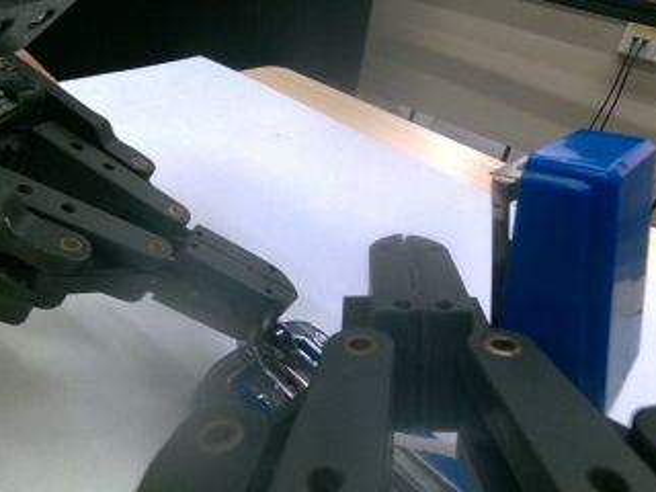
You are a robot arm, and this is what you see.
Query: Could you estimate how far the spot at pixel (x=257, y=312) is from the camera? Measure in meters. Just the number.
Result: 0.148
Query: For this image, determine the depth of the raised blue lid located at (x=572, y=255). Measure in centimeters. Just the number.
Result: 6.6
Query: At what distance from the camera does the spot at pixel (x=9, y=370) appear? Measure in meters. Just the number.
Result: 0.179
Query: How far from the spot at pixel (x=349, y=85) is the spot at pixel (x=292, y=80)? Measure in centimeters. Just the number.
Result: 77.6
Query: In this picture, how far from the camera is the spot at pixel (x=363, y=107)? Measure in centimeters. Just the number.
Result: 46.1
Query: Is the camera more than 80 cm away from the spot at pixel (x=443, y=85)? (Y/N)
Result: Y
